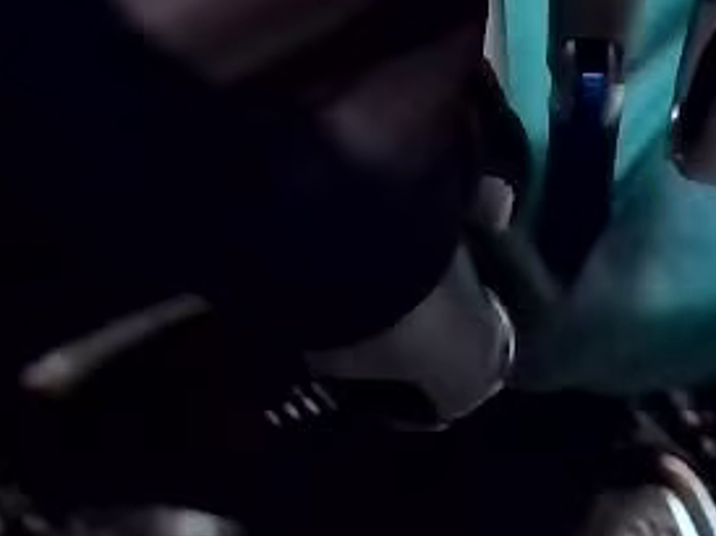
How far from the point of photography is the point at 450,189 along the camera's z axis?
0.071 meters

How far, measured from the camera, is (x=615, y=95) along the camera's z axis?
0.121 meters

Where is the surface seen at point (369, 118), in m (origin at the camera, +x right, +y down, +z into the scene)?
(0.001, -0.011, 0.061)

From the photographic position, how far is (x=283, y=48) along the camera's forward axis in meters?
0.059

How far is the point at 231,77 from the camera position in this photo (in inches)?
2.26

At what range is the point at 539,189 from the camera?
12.2 cm

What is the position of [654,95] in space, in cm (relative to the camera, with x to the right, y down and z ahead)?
(5.8, -3.4, 14.8)

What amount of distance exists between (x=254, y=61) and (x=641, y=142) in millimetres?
118

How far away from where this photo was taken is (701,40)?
0.326 ft

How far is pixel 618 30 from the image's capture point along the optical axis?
0.117 m

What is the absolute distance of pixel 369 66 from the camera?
62mm

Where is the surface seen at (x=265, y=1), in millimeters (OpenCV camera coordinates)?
(-6, -19, 58)

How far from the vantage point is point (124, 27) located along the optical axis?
5.6 centimetres
